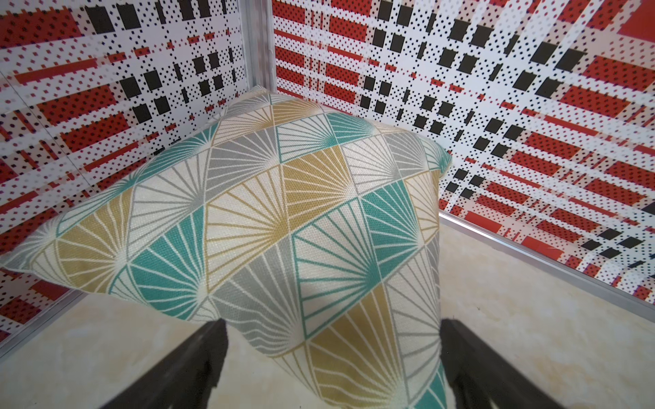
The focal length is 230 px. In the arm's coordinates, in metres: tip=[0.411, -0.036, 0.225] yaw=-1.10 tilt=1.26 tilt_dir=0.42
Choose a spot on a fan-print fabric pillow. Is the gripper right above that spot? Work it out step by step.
Fan-print fabric pillow: pixel (284, 212)
Spot straight below the gripper: (307, 383)
Error right in the image ≈ -0.033 m
Error up in the image ≈ 0.101 m
Image right, in the arm's axes = (cos(yaw), sin(yaw)) = (cos(-1.10), sin(-1.10)) = (0.454, -0.891)
Image up, in the arm's axes = (-sin(yaw), cos(yaw)) = (0.891, 0.454)
Move = error right × image right + error up × image up = -0.033 × (0.454, -0.891) + 0.101 × (0.891, 0.454) = (0.075, 0.075) m
Target = tip + move = (0.411, -0.036) + (0.075, 0.075) = (0.486, 0.039) m
Distance to move = √(0.075² + 0.075²) = 0.106 m
Lined up (within 0.02 m)? 0.106 ≥ 0.02, so no
